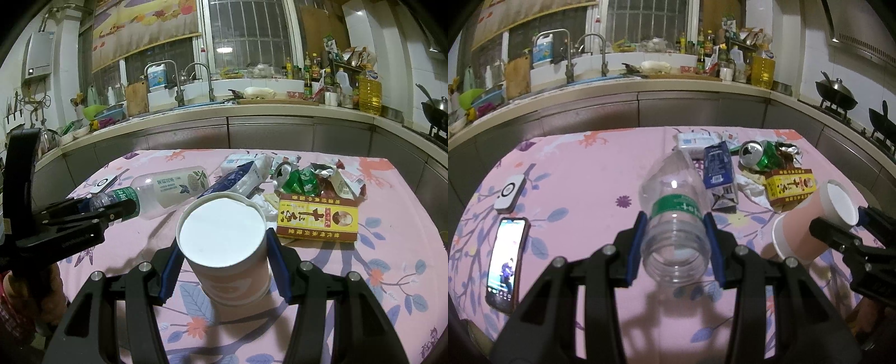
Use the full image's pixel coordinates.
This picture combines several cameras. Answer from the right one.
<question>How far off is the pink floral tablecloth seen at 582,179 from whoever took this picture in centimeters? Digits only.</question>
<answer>29.4</answer>
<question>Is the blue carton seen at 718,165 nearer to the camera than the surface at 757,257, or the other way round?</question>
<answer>surface at 757,257</answer>
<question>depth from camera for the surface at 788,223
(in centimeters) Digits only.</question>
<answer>14.4</answer>
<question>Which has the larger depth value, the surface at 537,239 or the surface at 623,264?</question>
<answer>surface at 537,239</answer>
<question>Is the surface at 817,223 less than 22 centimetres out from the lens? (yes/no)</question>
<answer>Yes.</answer>
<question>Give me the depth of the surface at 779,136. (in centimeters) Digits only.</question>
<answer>52.1</answer>
